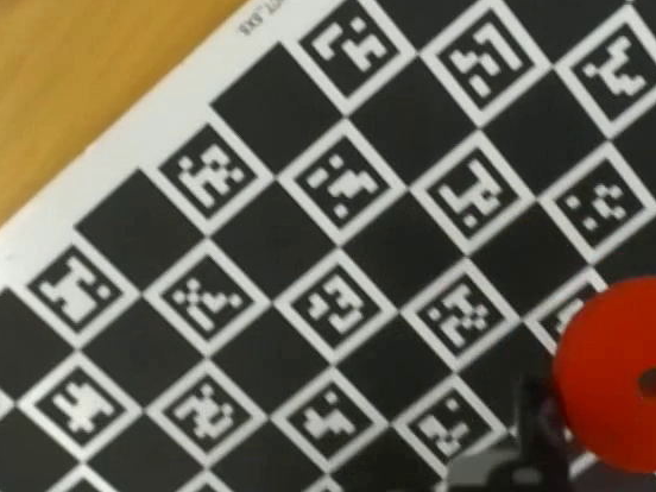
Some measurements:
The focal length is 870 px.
[request] Find the distance between the spot at <418, 420> and the camera. Measure in centimeters.
[reply] 20.3cm
[request] Find the distance between the checkerboard @ <414, 168> and the camera. Measure in centimeters.
[reply] 18.9cm
[request] Find the distance between the spot at <508, 63> and the camera. Measure in centimeters.
[reply] 18.2cm
[request] Find the distance between the spot at <117, 431> and the camera. Measure in centimeters.
[reply] 21.2cm
[request] Find the distance between the spot at <92, 170> and the camera. Measure in centimeters.
[reply] 19.8cm
[request] Find the distance between the spot at <283, 379> and the camera. Measure in centimeters.
[reply] 20.4cm
[request] Tell me how far into the scene the spot at <256, 157> sits, measured from the camera. Measure in centimeters.
[reply] 19.3cm
[request] Please report the distance between the lens and the spot at <267, 334>. Measure in centimeters.
[reply] 20.2cm
